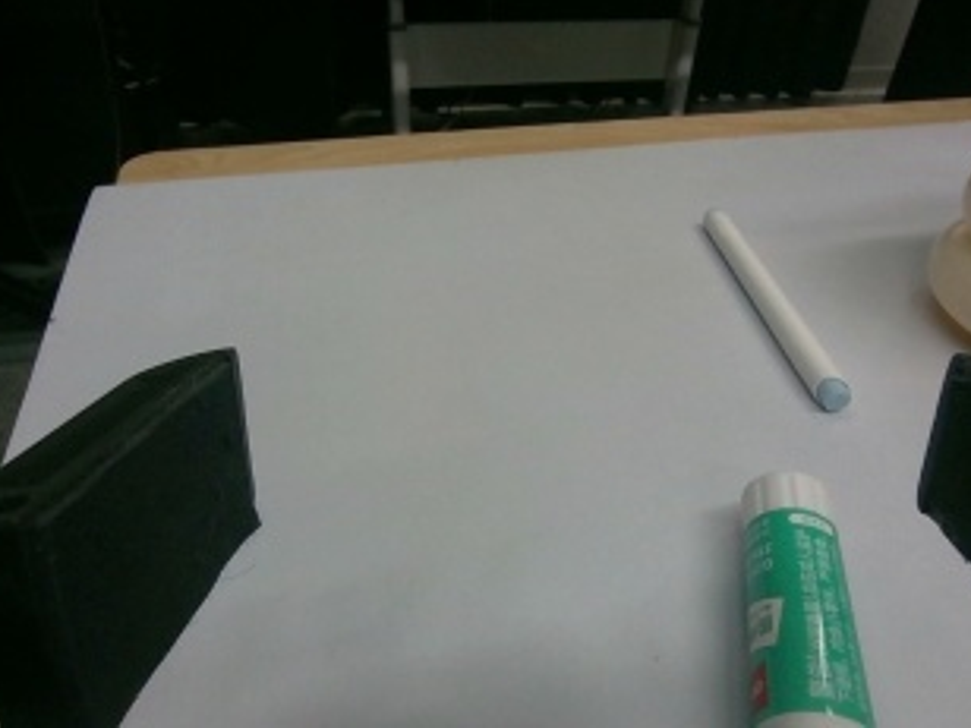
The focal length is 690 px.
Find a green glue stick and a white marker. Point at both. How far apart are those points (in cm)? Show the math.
Green glue stick: pixel (805, 685), depth ≈ 14.5 cm
White marker: pixel (792, 332), depth ≈ 27.5 cm
Difference across the image ≈ 9.3 cm
Depth difference = 27.5 − 14.5 = 13.0 cm
Straight-line distance = √(difference across the image² + depth difference²) = √(9.3² + 13.0²) = 16.0 cm
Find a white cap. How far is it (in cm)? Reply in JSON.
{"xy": [783, 490], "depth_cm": 19.0}
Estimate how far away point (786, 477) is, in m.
0.193
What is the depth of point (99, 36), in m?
1.149
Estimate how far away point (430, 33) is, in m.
1.626
